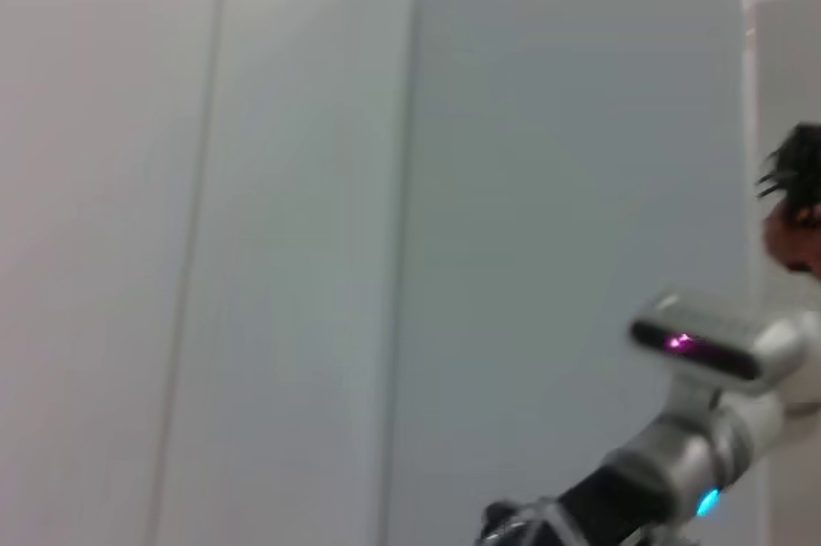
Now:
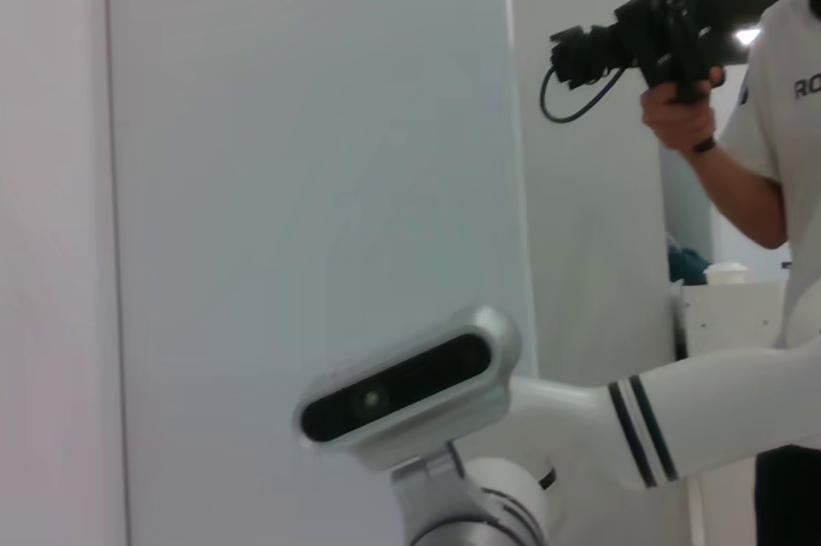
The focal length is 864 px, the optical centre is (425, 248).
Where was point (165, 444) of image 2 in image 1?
[415, 541]
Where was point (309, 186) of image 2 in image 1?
[548, 322]
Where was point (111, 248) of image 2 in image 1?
[383, 365]
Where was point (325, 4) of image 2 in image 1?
[569, 167]
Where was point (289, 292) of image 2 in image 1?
[527, 414]
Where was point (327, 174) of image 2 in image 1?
[565, 311]
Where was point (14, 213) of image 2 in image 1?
[316, 333]
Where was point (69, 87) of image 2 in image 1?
[361, 234]
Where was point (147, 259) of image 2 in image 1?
[410, 377]
